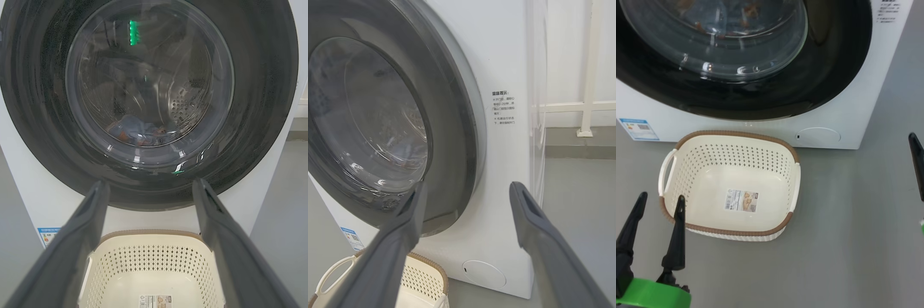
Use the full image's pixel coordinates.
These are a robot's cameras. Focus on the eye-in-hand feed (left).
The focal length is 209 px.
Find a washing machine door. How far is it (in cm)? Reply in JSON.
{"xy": [259, 85], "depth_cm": 33.0}
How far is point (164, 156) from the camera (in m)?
0.44
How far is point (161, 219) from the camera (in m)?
0.51
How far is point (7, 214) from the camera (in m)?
0.70
